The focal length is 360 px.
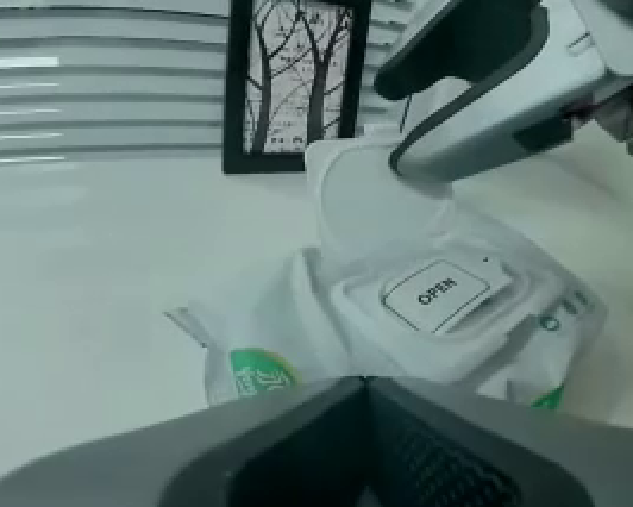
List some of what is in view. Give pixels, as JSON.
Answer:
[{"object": "wet wipes pack", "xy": [446, 305]}]

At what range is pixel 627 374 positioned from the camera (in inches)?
7.29

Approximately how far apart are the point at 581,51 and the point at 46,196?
34.5 cm

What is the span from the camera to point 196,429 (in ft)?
0.26

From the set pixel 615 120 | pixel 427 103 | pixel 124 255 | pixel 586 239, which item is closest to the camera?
pixel 615 120

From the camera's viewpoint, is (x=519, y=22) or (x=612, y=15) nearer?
(x=612, y=15)

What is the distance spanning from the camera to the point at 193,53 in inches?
11.81

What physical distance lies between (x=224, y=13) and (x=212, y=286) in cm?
24.6

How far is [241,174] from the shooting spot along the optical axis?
0.32 meters

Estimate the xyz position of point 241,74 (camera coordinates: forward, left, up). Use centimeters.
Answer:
(27.1, 6.5, 14.3)

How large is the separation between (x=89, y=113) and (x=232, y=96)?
14.5 centimetres

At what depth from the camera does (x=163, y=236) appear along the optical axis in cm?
24.2

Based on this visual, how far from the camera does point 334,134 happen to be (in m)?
0.33

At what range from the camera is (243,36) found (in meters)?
0.26

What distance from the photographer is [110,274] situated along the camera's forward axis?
8.27 inches

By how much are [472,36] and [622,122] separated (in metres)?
0.10

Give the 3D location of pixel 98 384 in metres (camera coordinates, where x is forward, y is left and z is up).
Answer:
(0.160, 0.103, -0.063)

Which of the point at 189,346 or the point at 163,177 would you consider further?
the point at 163,177
